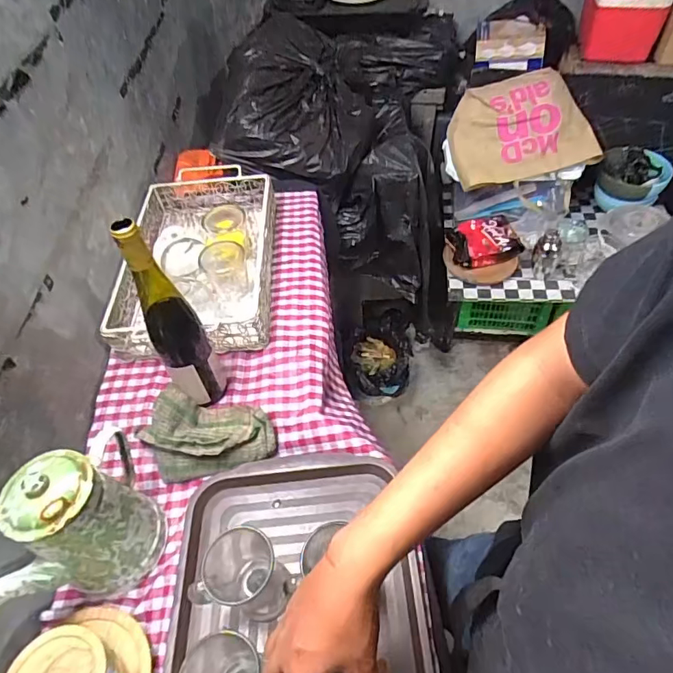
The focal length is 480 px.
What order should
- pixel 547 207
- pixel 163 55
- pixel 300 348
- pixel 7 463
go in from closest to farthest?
pixel 7 463
pixel 300 348
pixel 163 55
pixel 547 207

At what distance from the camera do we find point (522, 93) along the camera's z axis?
134.4 centimetres

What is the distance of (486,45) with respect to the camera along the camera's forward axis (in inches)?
61.08

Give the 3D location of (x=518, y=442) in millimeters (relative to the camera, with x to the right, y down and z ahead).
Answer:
(144, 83, 376)

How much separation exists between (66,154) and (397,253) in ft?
2.624

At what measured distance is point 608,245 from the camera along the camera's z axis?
131.4 centimetres

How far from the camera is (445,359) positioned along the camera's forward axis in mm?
1759

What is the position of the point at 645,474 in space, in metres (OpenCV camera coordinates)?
(0.153, 0.068, 0.234)

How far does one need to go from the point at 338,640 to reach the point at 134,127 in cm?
103.1

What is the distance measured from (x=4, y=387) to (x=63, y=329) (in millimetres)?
143

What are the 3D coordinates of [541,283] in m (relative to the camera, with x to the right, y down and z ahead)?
(0.612, -0.160, 1.401)

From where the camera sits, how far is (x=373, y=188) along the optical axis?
114.1 cm

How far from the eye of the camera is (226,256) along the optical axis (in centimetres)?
82.6

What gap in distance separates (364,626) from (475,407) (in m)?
0.192

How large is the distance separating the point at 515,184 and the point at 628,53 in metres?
0.613

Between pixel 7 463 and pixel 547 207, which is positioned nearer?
pixel 7 463

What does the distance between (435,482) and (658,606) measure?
7.06 inches

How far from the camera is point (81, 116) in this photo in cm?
81.2

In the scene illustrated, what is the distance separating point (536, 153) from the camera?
131.5 cm

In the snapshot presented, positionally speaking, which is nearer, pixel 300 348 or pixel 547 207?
pixel 300 348

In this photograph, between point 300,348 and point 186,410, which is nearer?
point 186,410

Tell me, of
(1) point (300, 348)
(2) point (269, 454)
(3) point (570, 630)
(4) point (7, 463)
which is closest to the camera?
(3) point (570, 630)

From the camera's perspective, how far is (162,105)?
1215mm
